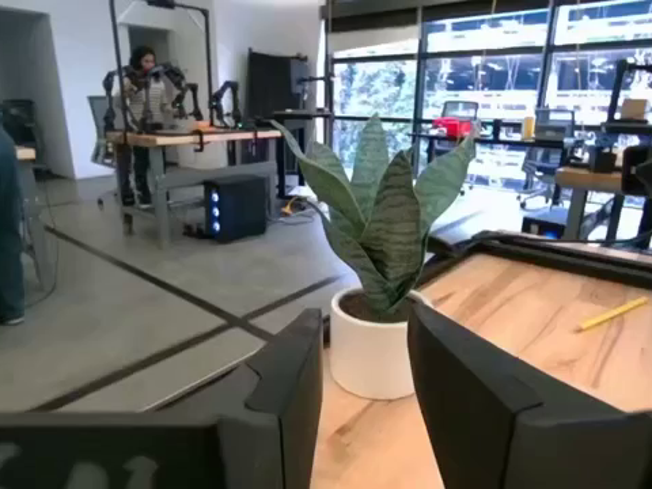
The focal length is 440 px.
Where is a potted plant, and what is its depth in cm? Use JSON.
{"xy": [386, 208], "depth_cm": 32.1}
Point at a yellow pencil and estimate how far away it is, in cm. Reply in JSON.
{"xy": [599, 319], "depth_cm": 55.1}
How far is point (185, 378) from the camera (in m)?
1.868
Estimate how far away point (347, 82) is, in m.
5.014
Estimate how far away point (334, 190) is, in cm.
35.5
